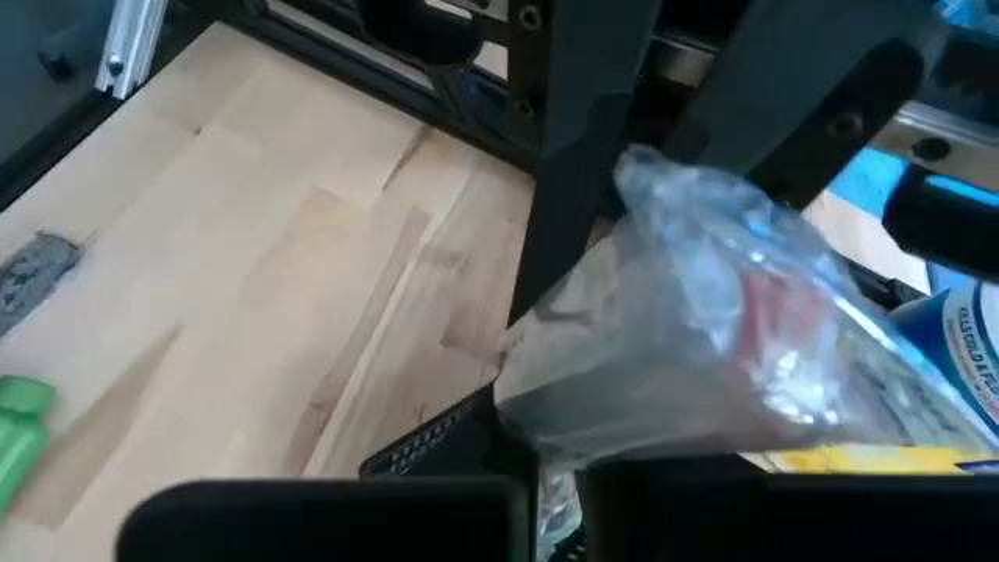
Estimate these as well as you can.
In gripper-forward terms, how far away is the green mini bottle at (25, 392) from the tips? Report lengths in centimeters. Estimated 12.2 centimeters.
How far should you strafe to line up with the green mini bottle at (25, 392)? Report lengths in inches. Approximately 10.0 inches left.
